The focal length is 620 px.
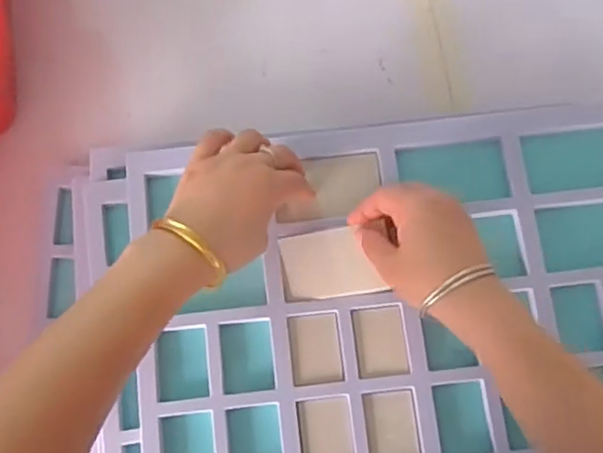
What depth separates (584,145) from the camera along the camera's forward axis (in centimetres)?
53.7

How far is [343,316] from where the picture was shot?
48.1cm

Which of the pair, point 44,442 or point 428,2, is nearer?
point 44,442

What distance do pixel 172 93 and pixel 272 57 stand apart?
0.11 m

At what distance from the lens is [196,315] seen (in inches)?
18.88

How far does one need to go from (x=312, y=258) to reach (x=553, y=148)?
239 mm

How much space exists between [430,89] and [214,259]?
31.4cm

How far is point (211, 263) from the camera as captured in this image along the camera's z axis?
40.6 cm

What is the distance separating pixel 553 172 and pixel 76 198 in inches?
16.41

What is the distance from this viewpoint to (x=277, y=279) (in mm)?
489

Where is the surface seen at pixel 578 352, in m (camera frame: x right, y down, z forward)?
(0.221, 0.101, 0.484)

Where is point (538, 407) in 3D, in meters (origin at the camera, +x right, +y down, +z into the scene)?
(0.146, 0.112, 0.371)

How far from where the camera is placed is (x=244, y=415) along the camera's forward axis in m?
0.47

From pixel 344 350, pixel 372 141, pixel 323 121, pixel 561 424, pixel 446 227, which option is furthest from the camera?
pixel 323 121

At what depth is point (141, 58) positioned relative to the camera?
2.121ft

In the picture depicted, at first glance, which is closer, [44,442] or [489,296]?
[44,442]

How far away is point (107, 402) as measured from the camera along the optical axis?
14.32 inches

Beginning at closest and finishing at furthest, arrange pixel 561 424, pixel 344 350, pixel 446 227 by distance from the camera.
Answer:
pixel 561 424, pixel 446 227, pixel 344 350

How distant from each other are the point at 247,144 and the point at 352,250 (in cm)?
11.6

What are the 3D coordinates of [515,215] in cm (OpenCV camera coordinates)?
(17.4, -0.8, 50.1)

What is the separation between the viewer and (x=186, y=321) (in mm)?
480

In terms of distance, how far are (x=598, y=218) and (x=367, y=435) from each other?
0.859 feet
